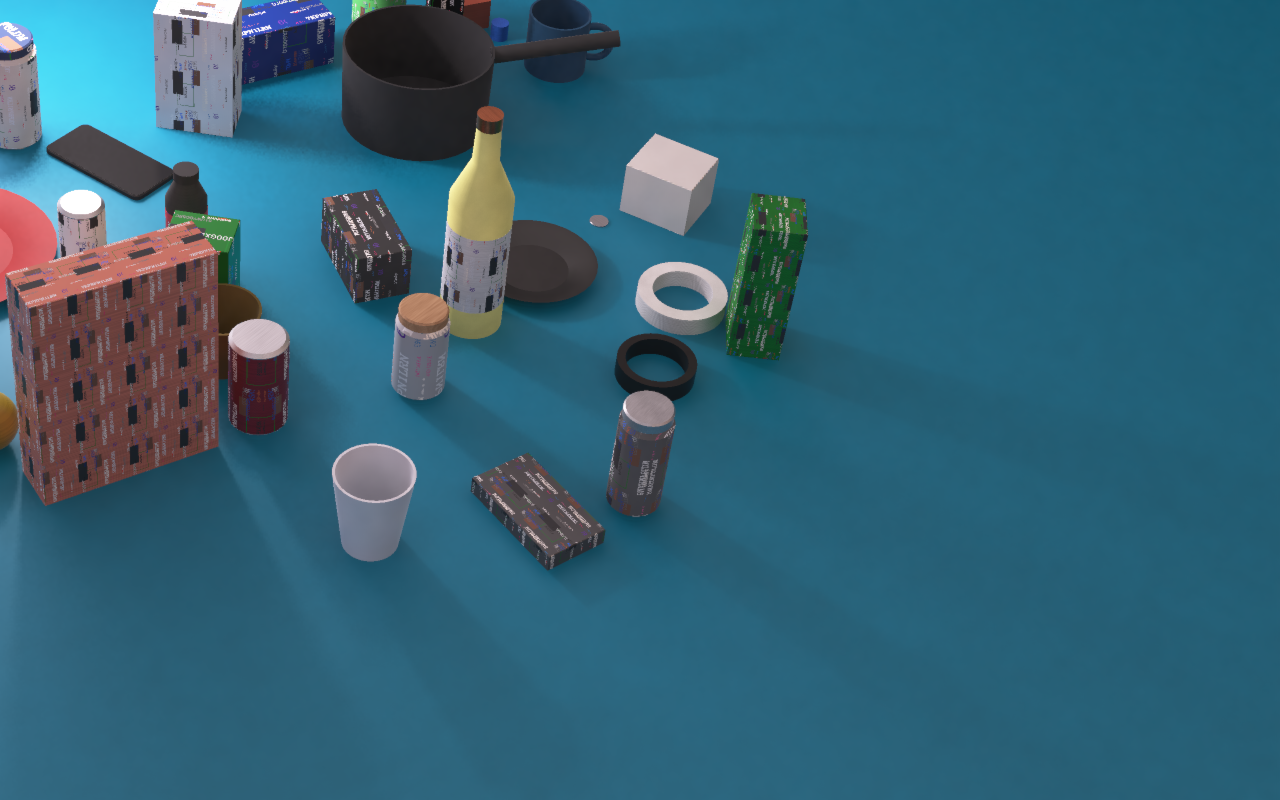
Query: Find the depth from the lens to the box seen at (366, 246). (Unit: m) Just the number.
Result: 2.52
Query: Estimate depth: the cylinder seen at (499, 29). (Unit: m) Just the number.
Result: 2.99
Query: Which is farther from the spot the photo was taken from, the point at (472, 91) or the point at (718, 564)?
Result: point at (472, 91)
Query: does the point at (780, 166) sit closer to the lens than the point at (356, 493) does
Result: No.
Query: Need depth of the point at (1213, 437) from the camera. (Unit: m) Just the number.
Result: 2.57
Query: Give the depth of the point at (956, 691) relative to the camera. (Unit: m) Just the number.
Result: 2.21
